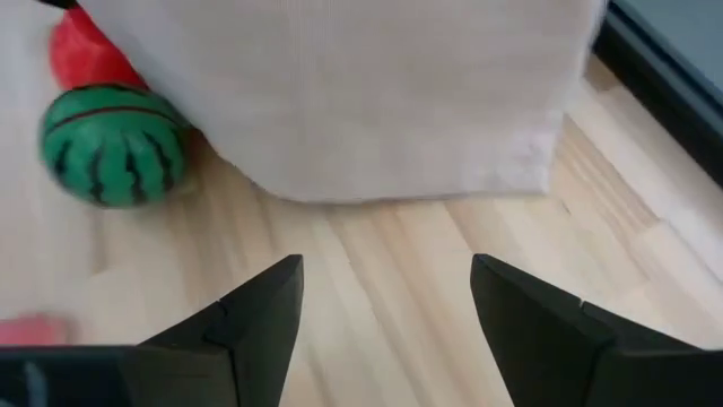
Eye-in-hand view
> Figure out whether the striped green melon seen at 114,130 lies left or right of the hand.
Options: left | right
left
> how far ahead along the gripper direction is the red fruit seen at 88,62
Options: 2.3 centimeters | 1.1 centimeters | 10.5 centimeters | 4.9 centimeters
10.5 centimeters
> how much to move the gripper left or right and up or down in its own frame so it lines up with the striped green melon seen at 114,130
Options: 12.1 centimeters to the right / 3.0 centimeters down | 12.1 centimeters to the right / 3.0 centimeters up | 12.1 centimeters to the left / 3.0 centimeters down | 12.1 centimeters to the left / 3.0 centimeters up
12.1 centimeters to the left / 3.0 centimeters up
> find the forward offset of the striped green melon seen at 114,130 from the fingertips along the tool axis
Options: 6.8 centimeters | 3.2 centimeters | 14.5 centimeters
6.8 centimeters
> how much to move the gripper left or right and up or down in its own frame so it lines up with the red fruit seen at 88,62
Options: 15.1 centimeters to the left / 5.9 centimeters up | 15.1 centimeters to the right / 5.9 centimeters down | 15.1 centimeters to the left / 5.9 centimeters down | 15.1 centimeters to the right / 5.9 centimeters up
15.1 centimeters to the left / 5.9 centimeters up
